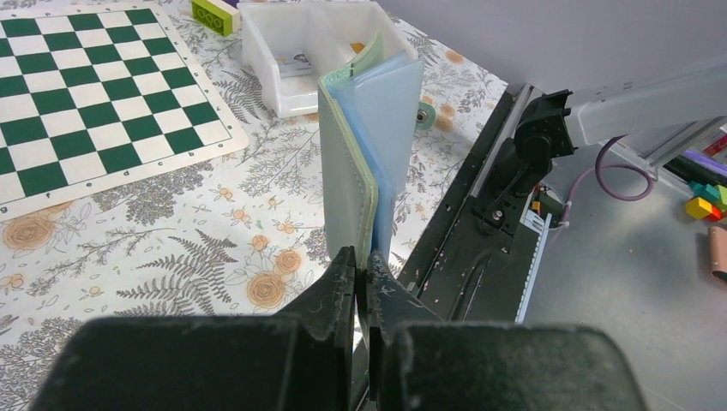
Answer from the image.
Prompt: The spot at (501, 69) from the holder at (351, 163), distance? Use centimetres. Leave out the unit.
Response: 77.7

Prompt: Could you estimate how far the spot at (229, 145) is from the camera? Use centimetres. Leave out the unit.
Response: 47.9

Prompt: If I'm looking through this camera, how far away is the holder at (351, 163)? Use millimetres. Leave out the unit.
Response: 124

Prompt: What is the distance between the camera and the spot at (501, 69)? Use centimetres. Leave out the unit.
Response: 78.4

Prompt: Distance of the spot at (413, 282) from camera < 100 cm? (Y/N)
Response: Y

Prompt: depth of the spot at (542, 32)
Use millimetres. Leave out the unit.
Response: 701

